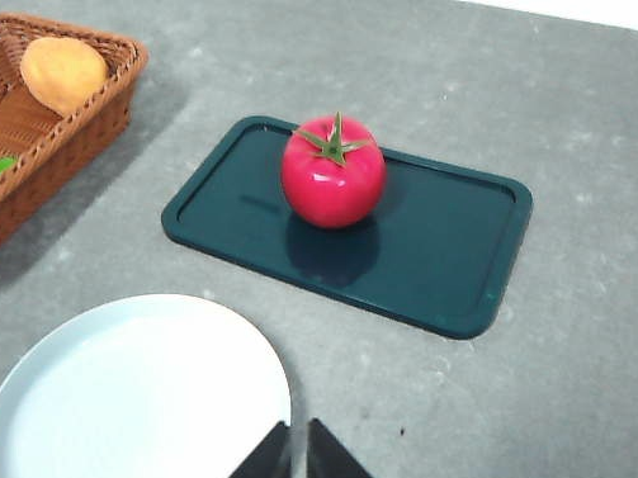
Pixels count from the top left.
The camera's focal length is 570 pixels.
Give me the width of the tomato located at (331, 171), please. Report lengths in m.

roughly 0.076 meters

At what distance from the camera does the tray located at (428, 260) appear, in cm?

Close to 42.6 centimeters.

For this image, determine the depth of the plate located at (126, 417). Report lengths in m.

Depth: 0.362 meters.

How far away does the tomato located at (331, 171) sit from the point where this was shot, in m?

0.398 meters, roughly.

